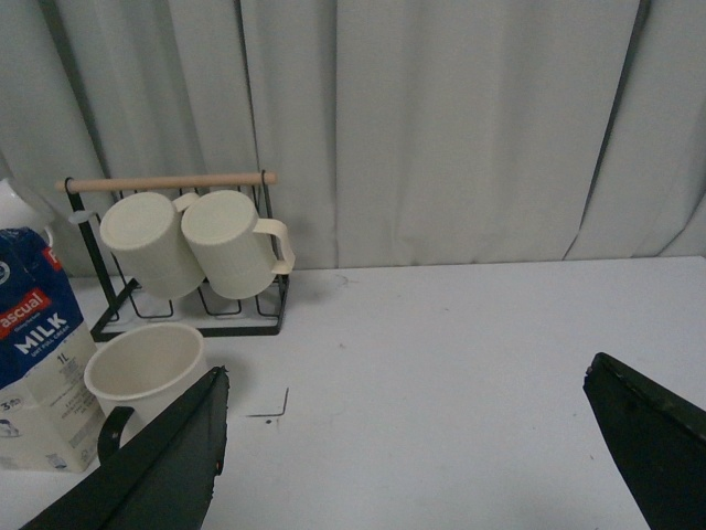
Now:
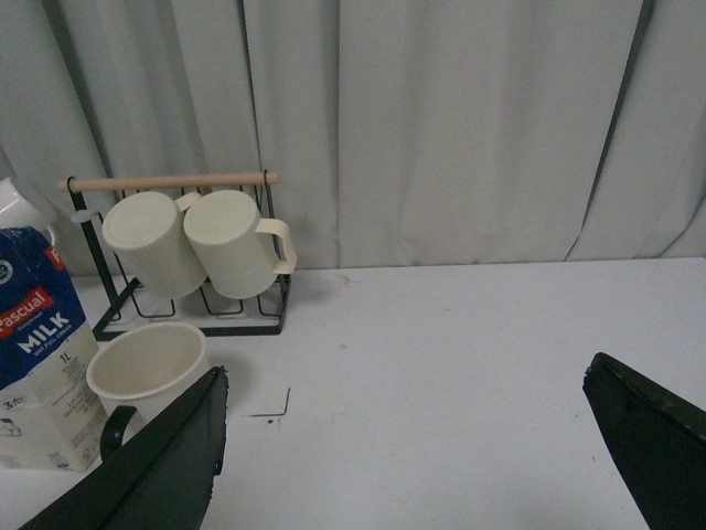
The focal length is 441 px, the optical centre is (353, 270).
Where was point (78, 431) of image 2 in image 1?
[76, 432]
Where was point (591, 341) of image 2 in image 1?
[592, 341]
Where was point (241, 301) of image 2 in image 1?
[239, 302]
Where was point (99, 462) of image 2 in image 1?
[97, 462]
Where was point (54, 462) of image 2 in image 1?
[52, 463]
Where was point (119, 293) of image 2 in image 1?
[117, 293]
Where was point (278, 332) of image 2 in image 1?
[277, 333]
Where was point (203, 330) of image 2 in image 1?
[201, 331]
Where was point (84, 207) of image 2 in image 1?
[82, 207]
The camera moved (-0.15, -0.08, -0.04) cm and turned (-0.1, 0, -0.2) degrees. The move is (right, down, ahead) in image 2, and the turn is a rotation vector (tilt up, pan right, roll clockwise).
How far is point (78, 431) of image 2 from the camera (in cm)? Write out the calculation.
In image 1: (76, 432)
Lens distortion: small
Without the rotation = (76, 432) rotated by (0.1, 0, 0.2) degrees = (76, 430)
Parallax in x = 76 - 78 = -2 px, too small to triangulate
Estimated depth ~ 36.7 cm
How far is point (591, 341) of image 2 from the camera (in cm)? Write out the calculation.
In image 1: (592, 341)
Lens distortion: small
Without the rotation = (592, 341) rotated by (0.1, 0, 0.2) degrees = (592, 341)
Parallax in x = 592 - 591 = 1 px, too small to triangulate
Estimated depth ~ 50.5 cm
